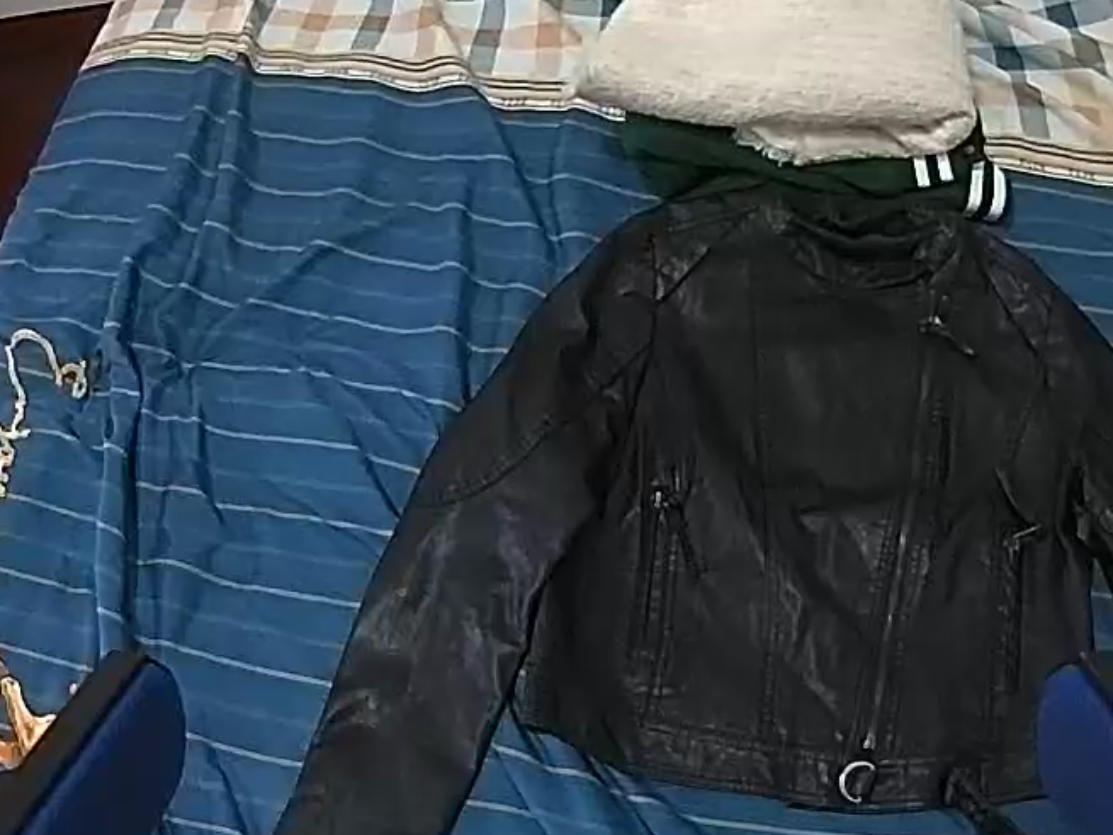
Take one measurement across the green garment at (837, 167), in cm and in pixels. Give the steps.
Physical span ≈ 33.5 cm
Edge pixels: (632, 160), (1005, 173)
Span in pixels = √((1005 - 632)² + (173 - 160)²) = 373 px
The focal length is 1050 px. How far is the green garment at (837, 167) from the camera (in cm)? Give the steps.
Distance from the camera = focal length · physical span / span in pixels = 1050 · 33.5 / 373 = 94.3 cm
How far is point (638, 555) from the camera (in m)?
0.74
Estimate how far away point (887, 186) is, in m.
0.86
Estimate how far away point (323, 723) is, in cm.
68.1
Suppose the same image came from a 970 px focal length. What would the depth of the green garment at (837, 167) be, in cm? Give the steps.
Distance from the camera = focal length · physical span / span in pixels = 970 · 33.5 / 373 = 87.1 cm
